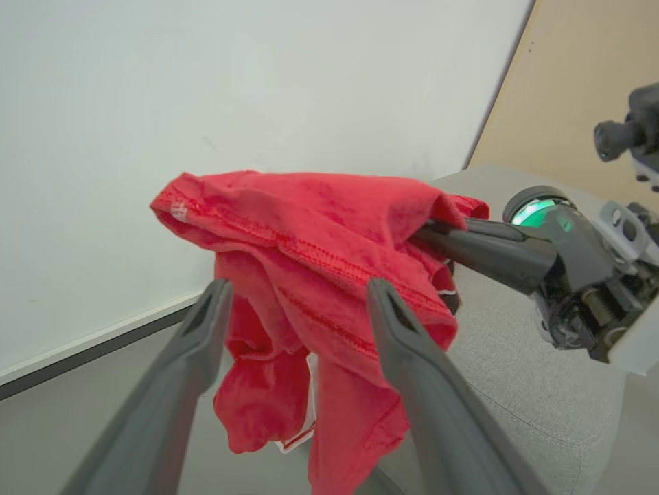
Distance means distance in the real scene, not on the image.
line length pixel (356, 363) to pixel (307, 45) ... 75 cm.
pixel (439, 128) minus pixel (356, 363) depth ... 122 cm.
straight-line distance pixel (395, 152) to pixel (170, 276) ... 84 cm.
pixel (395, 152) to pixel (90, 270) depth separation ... 61 cm.
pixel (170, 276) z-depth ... 72 cm.
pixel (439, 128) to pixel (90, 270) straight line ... 126 cm.
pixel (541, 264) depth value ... 18 cm.
